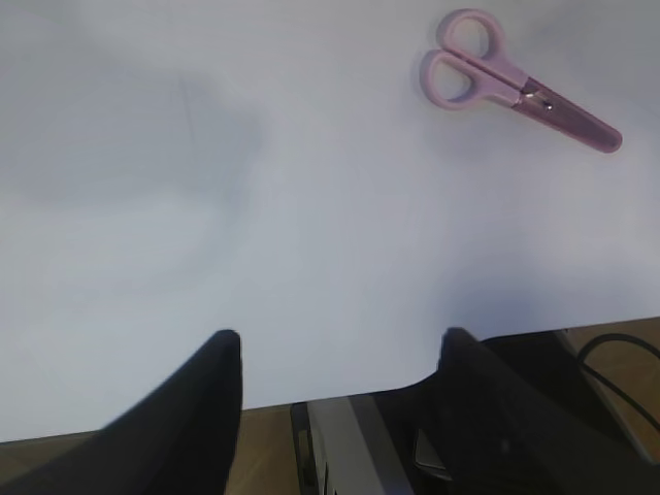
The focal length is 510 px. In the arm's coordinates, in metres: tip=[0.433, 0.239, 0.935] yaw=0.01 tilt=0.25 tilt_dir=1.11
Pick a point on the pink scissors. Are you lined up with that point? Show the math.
Pink scissors: at (515, 88)
Going straight down, the gripper lands at: (302, 248)
Error right in the picture ≈ 0.117 m
Error up in the picture ≈ 0.091 m
Picture right, in the arm's axes = (cos(yaw), sin(yaw)) = (cos(0.01), sin(0.01)) = (1.000, 0.010)
Picture up, in the arm's axes = (-sin(yaw), cos(yaw)) = (-0.010, 1.000)
Move = error right × picture right + error up × picture up = 0.117 × (1.000, 0.010) + 0.091 × (-0.010, 1.000) = (0.116, 0.092) m
Goal = tip + move = (0.433, 0.239) + (0.116, 0.092) = (0.549, 0.331) m
Distance to move = √(0.116² + 0.092²) = 0.148 m
Lined up (within 0.02 m)? 0.148 ≥ 0.02, so no
